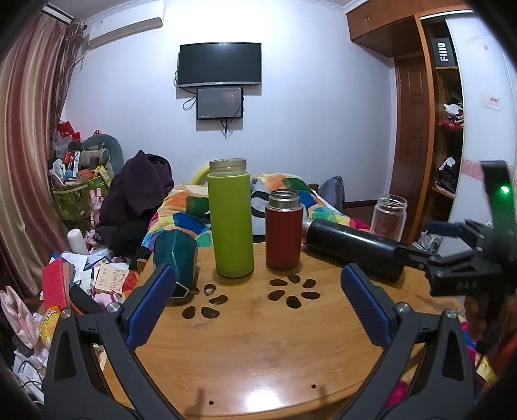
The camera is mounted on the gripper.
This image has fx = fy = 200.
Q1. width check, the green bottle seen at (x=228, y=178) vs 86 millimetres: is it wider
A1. no

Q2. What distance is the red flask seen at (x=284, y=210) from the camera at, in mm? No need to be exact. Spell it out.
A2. two hundred eighty-seven millimetres

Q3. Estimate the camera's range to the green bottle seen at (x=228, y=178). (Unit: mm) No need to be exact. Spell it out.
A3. two hundred fifty-seven millimetres

